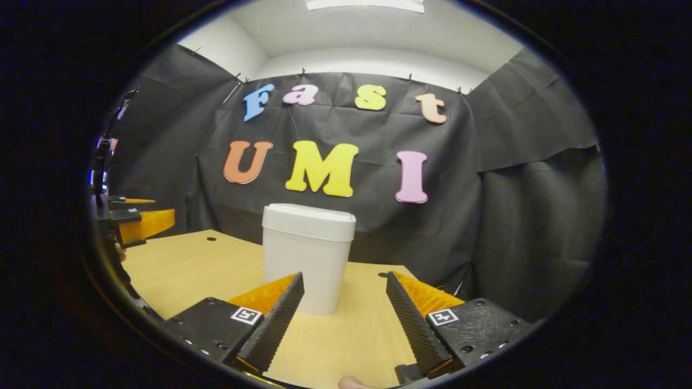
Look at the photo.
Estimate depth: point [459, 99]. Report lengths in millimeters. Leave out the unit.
782

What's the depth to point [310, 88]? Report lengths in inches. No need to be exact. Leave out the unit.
36

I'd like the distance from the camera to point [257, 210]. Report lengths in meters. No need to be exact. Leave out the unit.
0.82

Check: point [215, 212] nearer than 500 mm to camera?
No

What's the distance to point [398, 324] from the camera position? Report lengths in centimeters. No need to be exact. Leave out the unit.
33

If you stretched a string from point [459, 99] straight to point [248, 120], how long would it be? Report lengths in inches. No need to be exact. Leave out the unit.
56

